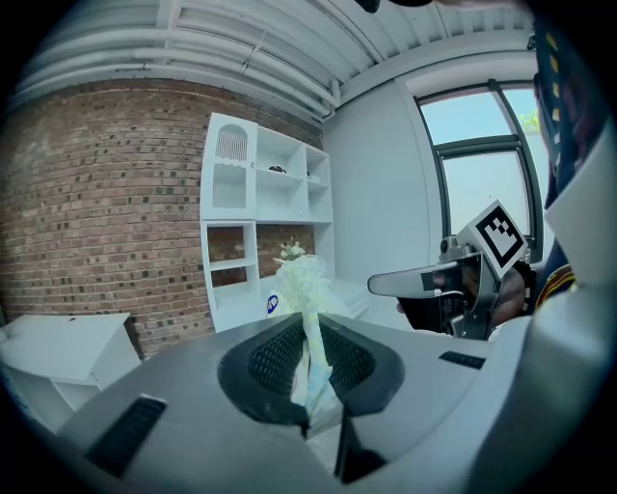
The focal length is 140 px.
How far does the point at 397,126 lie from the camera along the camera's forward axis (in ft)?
3.277

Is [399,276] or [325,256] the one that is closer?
[399,276]

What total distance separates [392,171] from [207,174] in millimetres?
1379

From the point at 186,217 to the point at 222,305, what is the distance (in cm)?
62.6

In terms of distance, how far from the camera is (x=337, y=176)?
1.496 m

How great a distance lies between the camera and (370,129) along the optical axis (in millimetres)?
1179

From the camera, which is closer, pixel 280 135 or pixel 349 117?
pixel 280 135

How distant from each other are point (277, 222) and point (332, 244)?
53.7 centimetres

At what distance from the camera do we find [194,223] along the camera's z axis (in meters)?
0.842

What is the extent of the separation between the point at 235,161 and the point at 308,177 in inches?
24.09

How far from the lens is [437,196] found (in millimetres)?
885

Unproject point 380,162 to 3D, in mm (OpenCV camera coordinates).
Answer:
(664, -755, 1167)

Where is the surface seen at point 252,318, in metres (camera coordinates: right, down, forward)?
(-0.290, 0.386, 0.675)

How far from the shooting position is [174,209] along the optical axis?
2.459 ft

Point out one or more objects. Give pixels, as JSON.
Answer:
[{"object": "pack", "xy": [307, 288]}]

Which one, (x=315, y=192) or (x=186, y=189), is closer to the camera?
(x=186, y=189)

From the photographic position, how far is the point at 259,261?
3.845ft

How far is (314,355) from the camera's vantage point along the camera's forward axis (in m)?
0.097
